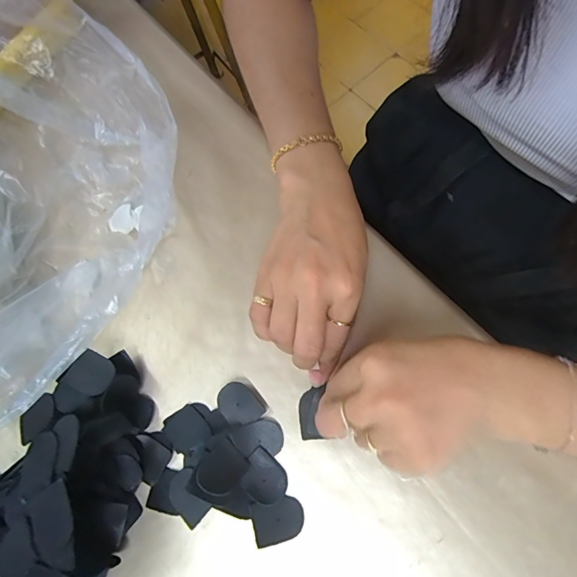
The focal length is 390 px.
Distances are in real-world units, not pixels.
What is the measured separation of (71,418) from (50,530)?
6.2 cm

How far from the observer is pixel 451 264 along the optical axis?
0.406m

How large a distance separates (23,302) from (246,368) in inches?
6.72

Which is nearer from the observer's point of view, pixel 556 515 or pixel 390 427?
pixel 390 427

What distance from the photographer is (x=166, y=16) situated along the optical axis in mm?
1445

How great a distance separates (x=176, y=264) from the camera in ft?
1.082

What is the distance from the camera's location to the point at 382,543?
0.261 metres

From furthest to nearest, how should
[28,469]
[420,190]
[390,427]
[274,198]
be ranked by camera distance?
[420,190]
[274,198]
[28,469]
[390,427]

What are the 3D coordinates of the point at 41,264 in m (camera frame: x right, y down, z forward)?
(-0.208, -0.021, 0.331)

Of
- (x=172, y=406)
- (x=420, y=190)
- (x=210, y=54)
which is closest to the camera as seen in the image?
(x=172, y=406)

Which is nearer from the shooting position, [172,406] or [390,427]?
[390,427]

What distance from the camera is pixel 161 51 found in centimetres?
40.8

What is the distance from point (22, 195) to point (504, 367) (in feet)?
1.237

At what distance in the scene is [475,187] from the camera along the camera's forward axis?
37.0 centimetres

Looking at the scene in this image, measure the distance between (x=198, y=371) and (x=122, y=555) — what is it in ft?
0.432

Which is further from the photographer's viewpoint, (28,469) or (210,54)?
(210,54)

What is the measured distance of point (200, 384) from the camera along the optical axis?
11.87 inches

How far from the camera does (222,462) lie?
0.268m

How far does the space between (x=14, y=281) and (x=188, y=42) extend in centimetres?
157.1

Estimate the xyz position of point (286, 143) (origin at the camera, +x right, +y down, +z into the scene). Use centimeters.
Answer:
(-0.2, -10.6, 28.8)

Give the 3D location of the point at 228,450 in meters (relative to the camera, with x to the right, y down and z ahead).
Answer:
(-0.041, 0.113, 0.273)

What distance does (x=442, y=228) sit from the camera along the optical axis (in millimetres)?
398
